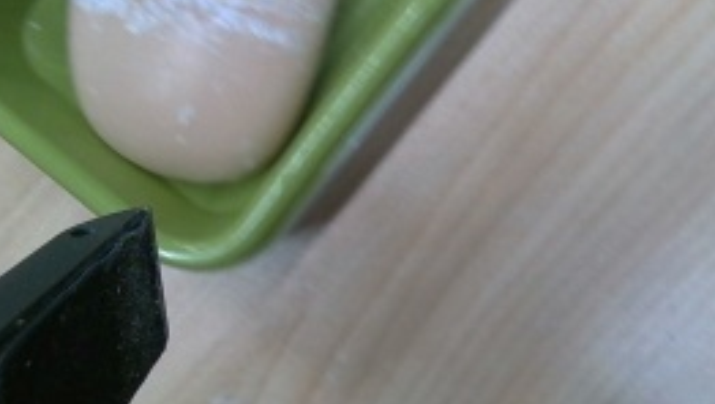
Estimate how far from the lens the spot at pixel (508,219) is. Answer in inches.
6.2
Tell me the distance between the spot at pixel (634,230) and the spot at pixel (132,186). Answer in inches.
4.9
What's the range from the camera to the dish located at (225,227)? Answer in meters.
0.131
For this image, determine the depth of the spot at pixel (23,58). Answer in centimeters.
14.1
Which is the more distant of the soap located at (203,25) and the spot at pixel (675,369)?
spot at pixel (675,369)
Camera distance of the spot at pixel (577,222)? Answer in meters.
0.154
